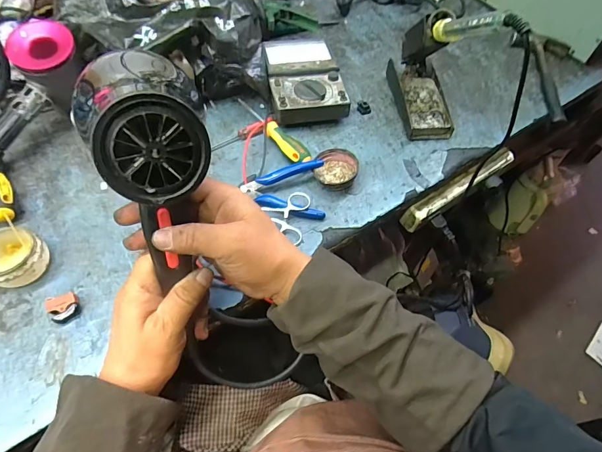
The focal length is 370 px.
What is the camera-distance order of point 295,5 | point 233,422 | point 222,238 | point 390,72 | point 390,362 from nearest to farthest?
point 222,238
point 390,362
point 233,422
point 390,72
point 295,5

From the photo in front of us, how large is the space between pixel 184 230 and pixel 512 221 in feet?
4.544

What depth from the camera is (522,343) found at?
4.147 feet

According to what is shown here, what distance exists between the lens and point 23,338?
1.286 feet

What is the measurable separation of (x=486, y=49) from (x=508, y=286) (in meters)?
0.891

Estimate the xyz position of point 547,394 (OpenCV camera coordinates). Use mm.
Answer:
(835, 572, 1209)

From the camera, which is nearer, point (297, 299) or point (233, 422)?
point (297, 299)

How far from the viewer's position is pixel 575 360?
1.214 m

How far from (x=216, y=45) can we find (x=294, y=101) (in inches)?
4.86

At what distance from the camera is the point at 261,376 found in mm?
486

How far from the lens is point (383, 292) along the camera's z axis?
0.351 meters

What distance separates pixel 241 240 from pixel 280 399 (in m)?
0.326

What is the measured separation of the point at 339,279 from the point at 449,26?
369 mm

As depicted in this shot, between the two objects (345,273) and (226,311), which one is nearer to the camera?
(345,273)

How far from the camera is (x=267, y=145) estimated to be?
537mm

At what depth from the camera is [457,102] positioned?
621 mm

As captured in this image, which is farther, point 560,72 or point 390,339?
point 560,72

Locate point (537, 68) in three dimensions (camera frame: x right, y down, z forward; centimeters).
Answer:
(42.9, -28.5, 66.1)

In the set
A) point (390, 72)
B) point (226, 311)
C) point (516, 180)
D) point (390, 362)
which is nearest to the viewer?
point (390, 362)

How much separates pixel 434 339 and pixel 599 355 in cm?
128.3

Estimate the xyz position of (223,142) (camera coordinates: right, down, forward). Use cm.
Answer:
(-11.3, -12.2, 55.2)

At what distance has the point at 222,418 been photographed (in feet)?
1.590

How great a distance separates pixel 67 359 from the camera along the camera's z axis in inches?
15.01
